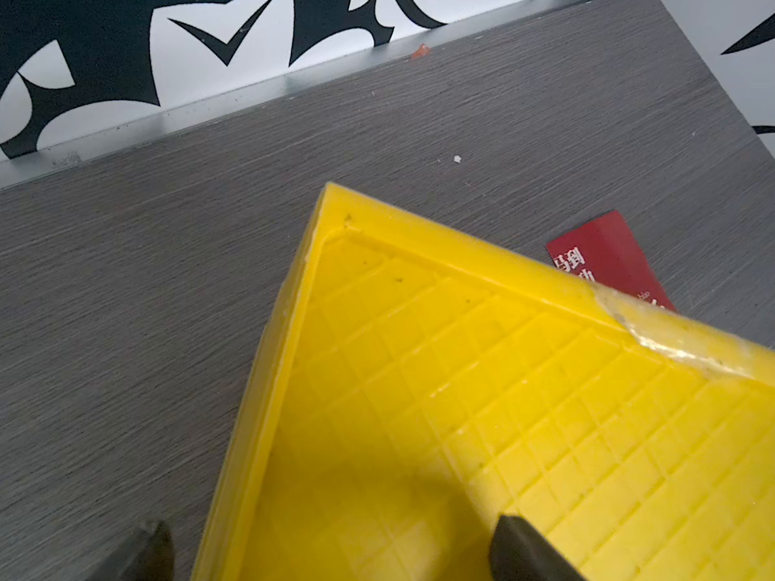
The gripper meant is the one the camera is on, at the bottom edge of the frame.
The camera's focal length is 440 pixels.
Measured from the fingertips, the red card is 41.8 cm away.
